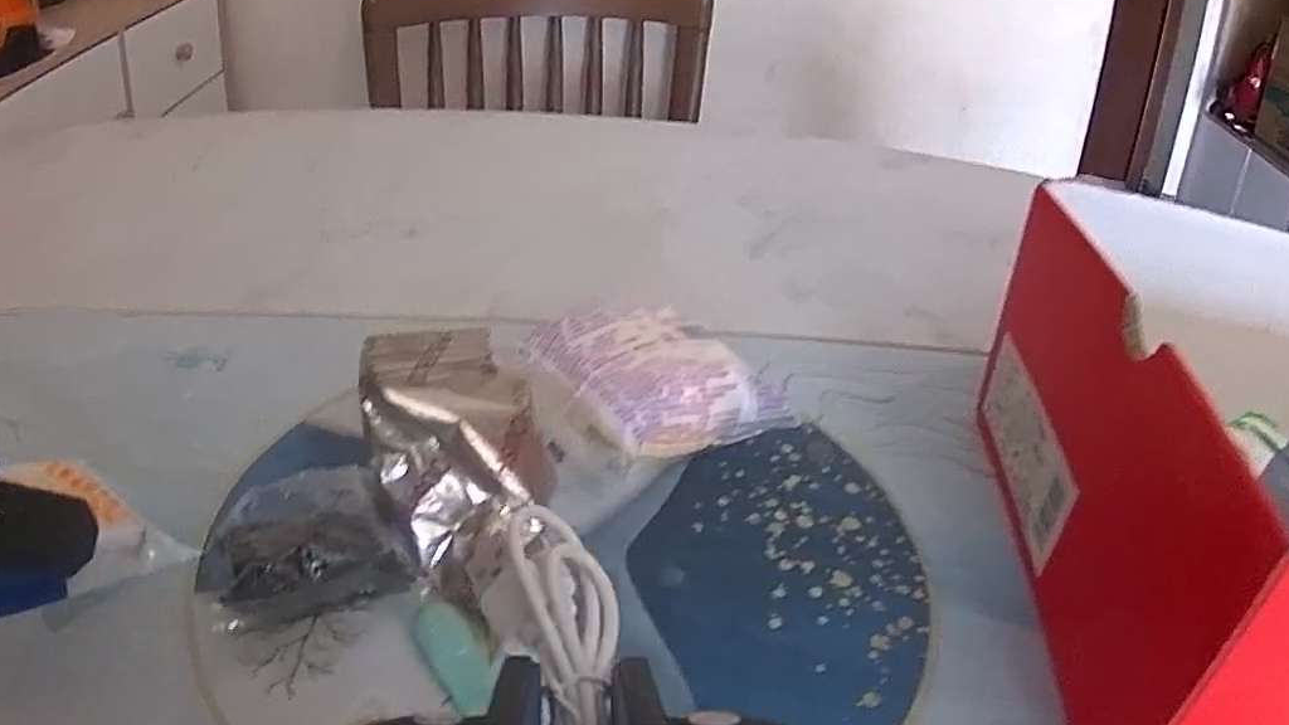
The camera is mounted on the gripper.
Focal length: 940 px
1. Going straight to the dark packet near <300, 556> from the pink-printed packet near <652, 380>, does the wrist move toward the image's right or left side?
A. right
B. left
B
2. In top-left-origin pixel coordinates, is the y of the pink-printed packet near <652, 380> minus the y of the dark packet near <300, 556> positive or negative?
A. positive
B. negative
B
